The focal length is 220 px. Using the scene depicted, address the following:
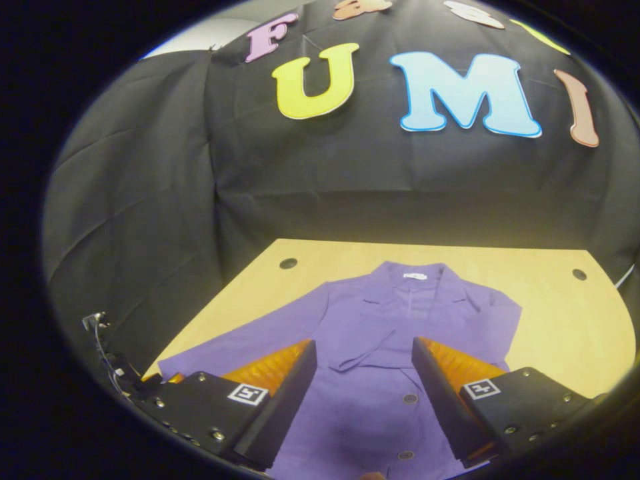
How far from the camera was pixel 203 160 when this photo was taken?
0.789 m

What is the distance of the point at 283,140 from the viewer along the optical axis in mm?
610

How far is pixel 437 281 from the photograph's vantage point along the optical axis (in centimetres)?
40.0

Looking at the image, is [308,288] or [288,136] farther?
[288,136]

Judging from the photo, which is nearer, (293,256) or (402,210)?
(402,210)

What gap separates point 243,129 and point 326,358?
817 mm

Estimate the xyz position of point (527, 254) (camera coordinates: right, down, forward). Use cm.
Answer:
(57.1, 4.2, 38.9)

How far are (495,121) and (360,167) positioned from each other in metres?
0.382

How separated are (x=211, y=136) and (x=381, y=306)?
95.8 centimetres

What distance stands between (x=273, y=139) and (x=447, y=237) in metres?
0.637

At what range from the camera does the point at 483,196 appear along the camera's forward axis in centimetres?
40.9

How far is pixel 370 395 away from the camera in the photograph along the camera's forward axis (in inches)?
8.48

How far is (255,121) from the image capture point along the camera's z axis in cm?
62.2

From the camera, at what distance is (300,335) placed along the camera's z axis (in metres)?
0.346

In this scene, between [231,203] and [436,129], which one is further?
[231,203]

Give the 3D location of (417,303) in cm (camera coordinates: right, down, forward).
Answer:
(18.6, 14.1, 36.9)

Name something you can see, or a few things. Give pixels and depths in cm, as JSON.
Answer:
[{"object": "sleeve", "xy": [247, 340], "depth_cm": 35.0}]

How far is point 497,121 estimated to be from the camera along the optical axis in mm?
286
